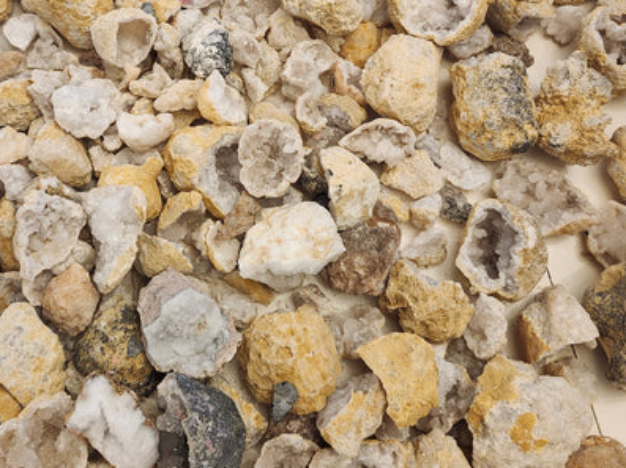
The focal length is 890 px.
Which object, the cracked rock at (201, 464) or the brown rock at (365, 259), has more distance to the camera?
brown rock
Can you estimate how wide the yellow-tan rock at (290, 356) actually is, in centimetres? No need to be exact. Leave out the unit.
5
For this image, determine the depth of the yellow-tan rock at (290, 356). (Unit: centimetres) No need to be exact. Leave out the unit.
41
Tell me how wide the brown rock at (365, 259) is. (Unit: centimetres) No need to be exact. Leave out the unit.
4
